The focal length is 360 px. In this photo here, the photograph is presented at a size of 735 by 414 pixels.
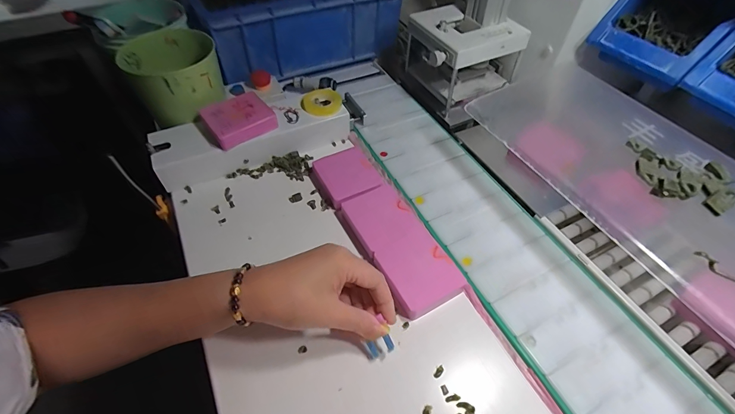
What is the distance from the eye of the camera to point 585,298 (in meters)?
0.366

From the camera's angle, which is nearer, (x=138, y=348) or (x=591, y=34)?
(x=138, y=348)

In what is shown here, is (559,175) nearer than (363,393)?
No

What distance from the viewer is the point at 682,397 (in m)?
0.310

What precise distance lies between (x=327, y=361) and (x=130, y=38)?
481mm

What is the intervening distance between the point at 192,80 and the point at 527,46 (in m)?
0.469

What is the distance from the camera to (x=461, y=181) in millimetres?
471

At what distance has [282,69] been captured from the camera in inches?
25.15

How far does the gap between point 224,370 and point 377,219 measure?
0.694ft

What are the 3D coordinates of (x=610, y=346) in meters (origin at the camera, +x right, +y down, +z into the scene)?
(0.226, 0.130, 0.336)

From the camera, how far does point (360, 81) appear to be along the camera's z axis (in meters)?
0.645

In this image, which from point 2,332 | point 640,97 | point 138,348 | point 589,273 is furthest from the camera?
point 640,97

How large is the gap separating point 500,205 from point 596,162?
0.447 ft

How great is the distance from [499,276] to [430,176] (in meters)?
0.156

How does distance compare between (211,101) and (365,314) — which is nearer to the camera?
(365,314)

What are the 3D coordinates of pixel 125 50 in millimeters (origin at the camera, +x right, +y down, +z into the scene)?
(-333, -216, 496)

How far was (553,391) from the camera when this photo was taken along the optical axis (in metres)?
0.316

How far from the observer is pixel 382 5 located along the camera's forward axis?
615mm

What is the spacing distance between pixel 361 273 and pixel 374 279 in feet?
0.049

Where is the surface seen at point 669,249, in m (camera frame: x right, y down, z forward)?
(0.352, 0.049, 0.420)

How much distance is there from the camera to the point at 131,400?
1.853ft

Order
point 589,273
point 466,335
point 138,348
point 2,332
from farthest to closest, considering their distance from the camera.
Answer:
point 589,273, point 466,335, point 138,348, point 2,332

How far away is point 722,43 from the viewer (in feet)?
1.220
